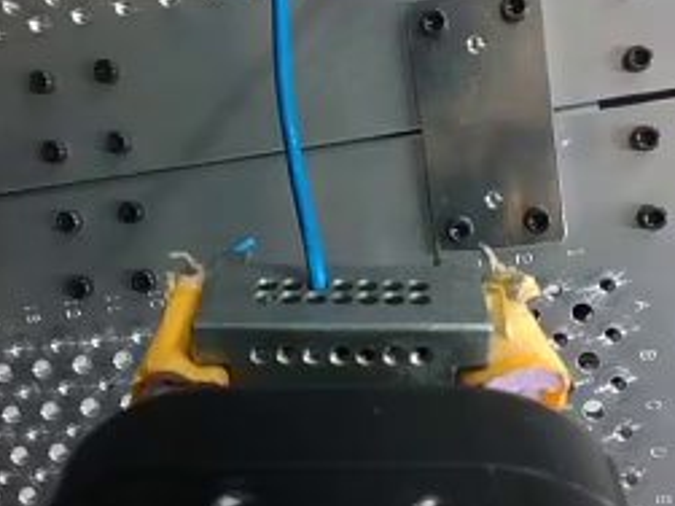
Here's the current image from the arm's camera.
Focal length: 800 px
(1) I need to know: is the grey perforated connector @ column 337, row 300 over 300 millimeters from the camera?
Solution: no
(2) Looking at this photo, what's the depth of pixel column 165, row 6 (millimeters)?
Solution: About 337 millimeters from the camera.
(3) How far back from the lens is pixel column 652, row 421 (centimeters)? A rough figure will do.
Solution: 32 centimeters or so.
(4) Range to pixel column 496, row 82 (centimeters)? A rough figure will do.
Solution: It's roughly 31 centimeters from the lens.
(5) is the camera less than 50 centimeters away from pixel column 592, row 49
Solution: yes
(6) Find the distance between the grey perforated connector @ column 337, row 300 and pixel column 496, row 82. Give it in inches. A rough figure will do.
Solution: That's roughly 8 inches.
